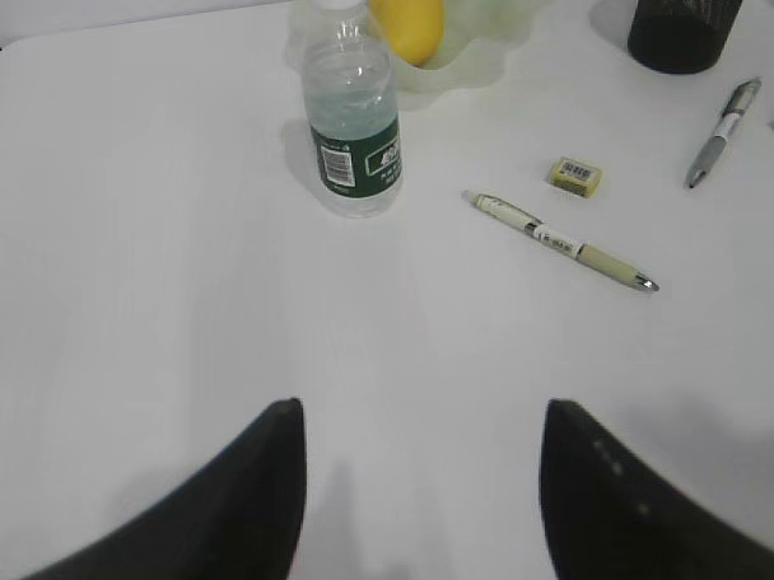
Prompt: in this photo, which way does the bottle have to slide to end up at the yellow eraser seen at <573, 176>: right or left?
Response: right

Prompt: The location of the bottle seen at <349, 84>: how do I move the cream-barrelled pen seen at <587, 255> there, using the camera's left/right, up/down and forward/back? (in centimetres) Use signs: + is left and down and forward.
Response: (15.4, -9.8, -5.2)

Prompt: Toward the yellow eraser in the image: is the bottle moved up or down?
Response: down

